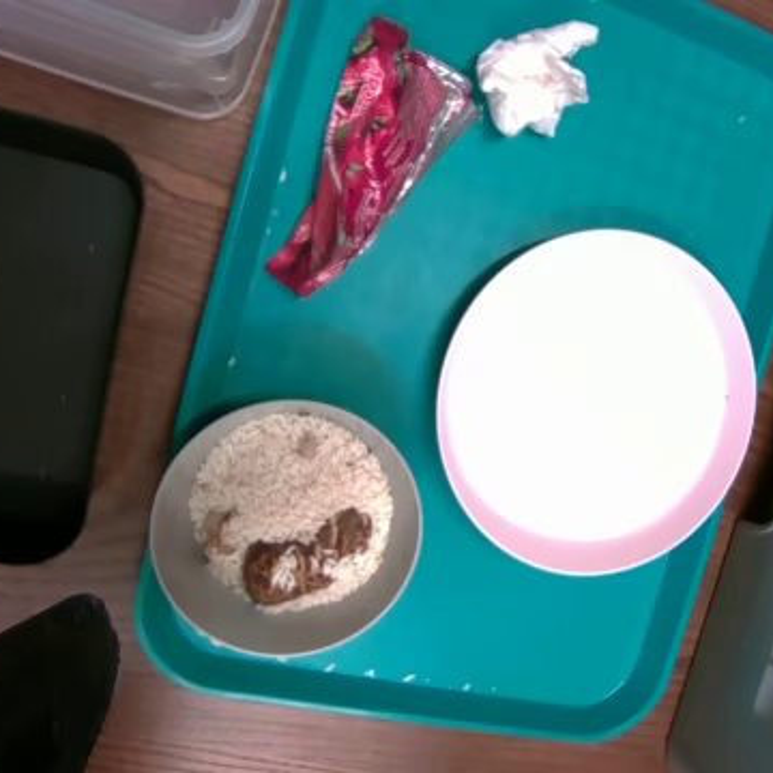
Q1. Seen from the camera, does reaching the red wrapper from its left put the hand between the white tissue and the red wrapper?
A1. no

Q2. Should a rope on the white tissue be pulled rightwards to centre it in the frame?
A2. no

